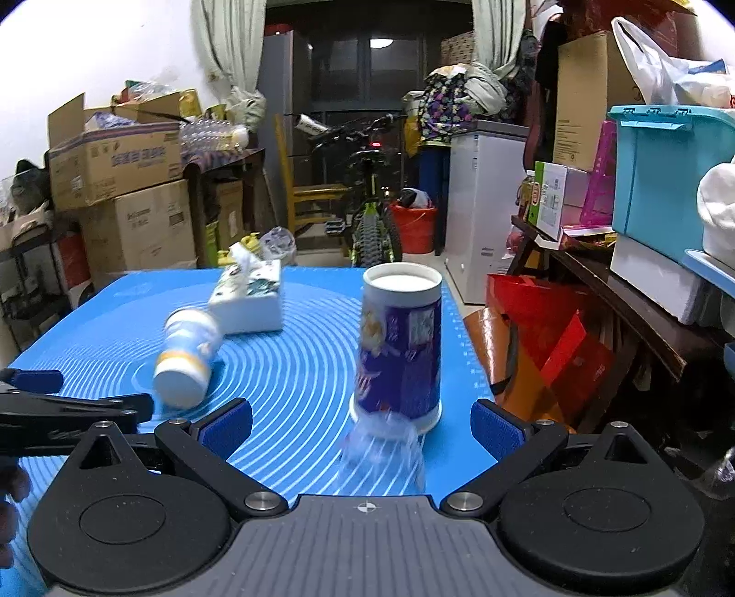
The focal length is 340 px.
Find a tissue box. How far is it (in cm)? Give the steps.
Location: (246, 299)
Edge pixels: (243, 270), (248, 332)
Span in pixels = sqrt((248 - 243)^2 + (332 - 270)^2) = 62 px
Physical span: about 7.3 cm
Depth = focal length * physical span / span in pixels = 340 * 7.3 / 62 = 40.0 cm
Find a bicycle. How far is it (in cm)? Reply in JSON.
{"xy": [371, 237], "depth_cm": 75.6}
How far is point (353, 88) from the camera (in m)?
2.418
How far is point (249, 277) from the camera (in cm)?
37.6
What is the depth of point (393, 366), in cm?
22.9
